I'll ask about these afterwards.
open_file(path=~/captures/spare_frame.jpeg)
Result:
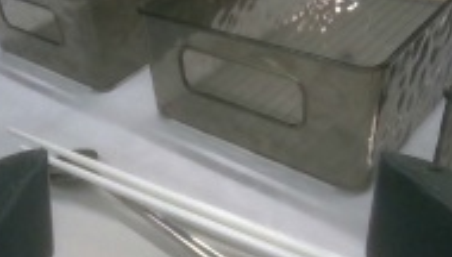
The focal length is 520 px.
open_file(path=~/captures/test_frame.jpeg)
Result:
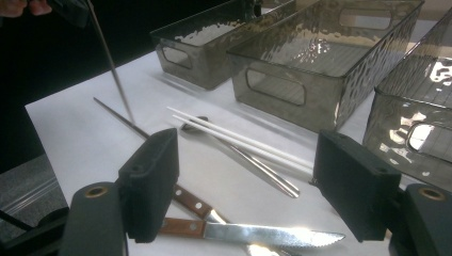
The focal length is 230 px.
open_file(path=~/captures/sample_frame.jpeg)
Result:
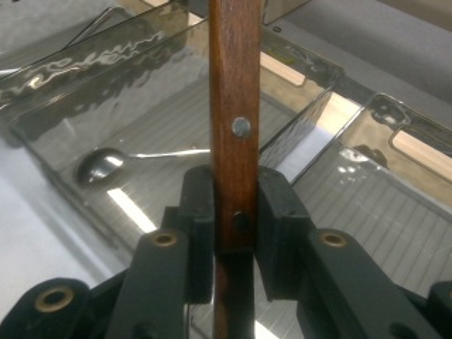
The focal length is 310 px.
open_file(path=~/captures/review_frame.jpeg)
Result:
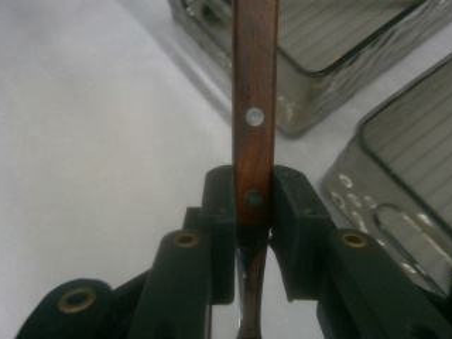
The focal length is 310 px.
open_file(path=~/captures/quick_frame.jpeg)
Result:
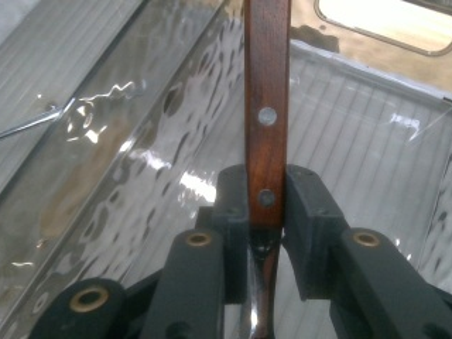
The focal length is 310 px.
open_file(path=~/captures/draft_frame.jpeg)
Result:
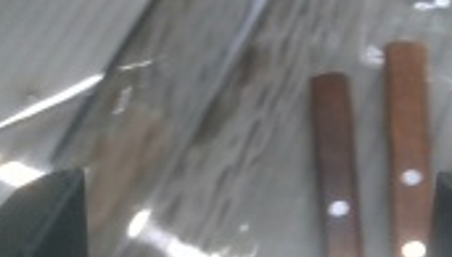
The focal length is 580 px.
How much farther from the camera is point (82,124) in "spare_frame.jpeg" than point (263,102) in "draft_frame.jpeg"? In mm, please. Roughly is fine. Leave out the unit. 146
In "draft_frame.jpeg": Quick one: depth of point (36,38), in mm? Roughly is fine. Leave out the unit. 284
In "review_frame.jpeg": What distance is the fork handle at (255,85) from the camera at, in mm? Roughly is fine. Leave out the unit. 83
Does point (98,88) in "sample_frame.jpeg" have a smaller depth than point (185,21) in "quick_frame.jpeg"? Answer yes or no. no
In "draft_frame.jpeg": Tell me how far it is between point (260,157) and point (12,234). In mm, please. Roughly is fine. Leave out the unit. 157
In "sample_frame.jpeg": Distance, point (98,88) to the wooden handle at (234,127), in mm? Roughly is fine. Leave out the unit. 225
